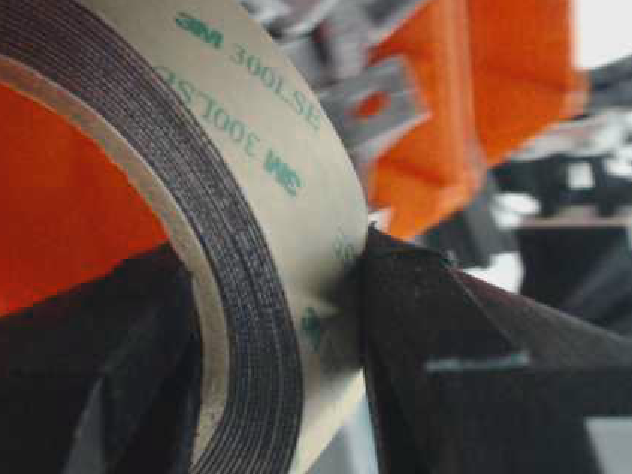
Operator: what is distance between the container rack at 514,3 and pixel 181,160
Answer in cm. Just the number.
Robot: 25.9
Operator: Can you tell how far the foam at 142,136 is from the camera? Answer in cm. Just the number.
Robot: 12.1
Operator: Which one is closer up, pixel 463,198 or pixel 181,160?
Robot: pixel 181,160
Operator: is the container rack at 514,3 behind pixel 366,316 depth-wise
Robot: Yes
